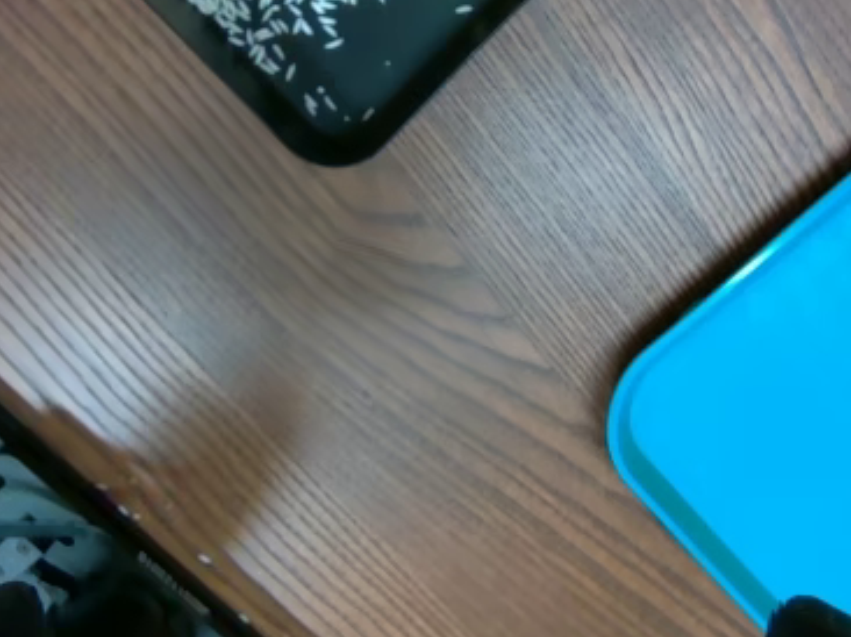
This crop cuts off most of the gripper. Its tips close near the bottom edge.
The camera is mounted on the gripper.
The approach-axis offset between the TCP and the black tray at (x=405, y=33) is 257 millimeters.
Relative to where the gripper currently aims, the black tray lies 3 millimeters left and 57 millimeters up.
